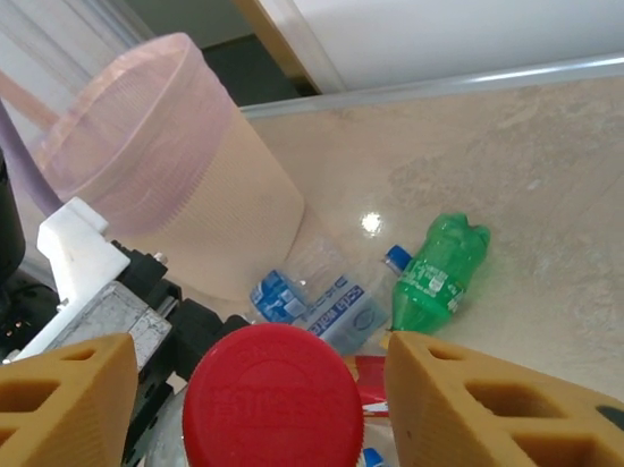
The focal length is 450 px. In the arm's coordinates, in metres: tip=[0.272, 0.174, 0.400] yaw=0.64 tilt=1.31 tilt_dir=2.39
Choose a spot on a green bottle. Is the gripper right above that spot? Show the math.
Green bottle: at (428, 291)
Going straight down, the gripper lands at: (261, 353)
Gap right in the picture ≈ -0.022 m, ignoring height (the point only appears right of the landing spot because of the viewpoint)
Gap up in the picture ≈ 0.196 m
Picture right, in the arm's axes = (cos(yaw), sin(yaw)) = (cos(0.64), sin(0.64)) = (0.802, 0.597)
Picture up, in the arm's axes = (-sin(yaw), cos(yaw)) = (-0.597, 0.802)
Move = gap right × picture right + gap up × picture up = -0.022 × (0.802, 0.597) + 0.196 × (-0.597, 0.802) = (-0.135, 0.144) m
New position = tip + move = (0.272, 0.174) + (-0.135, 0.144) = (0.137, 0.318) m
Distance to move = √((-0.135)² + 0.144²) = 0.197 m
Lined up (within 0.02 m)? 0.197 ≥ 0.02, so no
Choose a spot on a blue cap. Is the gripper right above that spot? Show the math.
Blue cap: at (398, 256)
Going straight down, the gripper lands at: (261, 353)
Gap right in the picture ≈ -0.046 m, ignoring height (the point only appears right of the landing spot because of the viewpoint)
Gap up in the picture ≈ 0.257 m
Picture right, in the arm's axes = (cos(yaw), sin(yaw)) = (cos(0.64), sin(0.64)) = (0.802, 0.597)
Picture up, in the arm's axes = (-sin(yaw), cos(yaw)) = (-0.597, 0.802)
Move = gap right × picture right + gap up × picture up = -0.046 × (0.802, 0.597) + 0.257 × (-0.597, 0.802) = (-0.190, 0.179) m
New position = tip + move = (0.272, 0.174) + (-0.190, 0.179) = (0.082, 0.353) m
Distance to move = √((-0.190)² + 0.179²) = 0.261 m
Lined up (within 0.02 m)? 0.261 ≥ 0.02, so no
